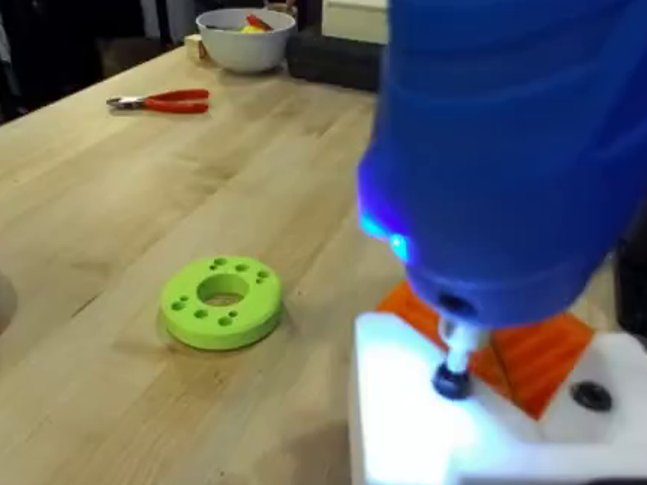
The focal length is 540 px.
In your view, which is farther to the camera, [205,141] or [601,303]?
[205,141]

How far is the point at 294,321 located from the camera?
0.408m

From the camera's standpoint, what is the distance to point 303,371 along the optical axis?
0.367m

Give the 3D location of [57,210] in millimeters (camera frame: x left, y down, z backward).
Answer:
(253, -31, -523)

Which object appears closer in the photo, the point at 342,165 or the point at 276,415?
the point at 276,415

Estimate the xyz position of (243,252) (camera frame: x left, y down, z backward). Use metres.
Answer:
(0.070, 0.009, -0.477)

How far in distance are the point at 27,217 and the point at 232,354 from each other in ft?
0.885

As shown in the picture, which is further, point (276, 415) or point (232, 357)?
point (232, 357)

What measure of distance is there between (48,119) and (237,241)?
37.4 centimetres

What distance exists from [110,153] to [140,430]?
0.389m

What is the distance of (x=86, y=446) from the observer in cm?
31.6

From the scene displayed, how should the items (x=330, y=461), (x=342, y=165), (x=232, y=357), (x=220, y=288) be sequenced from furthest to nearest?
(x=342, y=165)
(x=220, y=288)
(x=232, y=357)
(x=330, y=461)

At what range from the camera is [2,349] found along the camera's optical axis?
37.5 cm

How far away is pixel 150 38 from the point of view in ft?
8.212

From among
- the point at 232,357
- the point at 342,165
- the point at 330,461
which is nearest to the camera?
the point at 330,461

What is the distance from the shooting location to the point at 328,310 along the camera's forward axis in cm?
41.9

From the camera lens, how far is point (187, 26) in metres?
2.505

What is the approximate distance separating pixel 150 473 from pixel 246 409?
0.066 metres

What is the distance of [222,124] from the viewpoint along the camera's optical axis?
701mm

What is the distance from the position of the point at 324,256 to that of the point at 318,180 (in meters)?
0.139

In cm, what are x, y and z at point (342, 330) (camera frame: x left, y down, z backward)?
(-1.4, 6.5, -40.2)

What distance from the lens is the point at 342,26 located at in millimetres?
810

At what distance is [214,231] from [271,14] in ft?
1.724
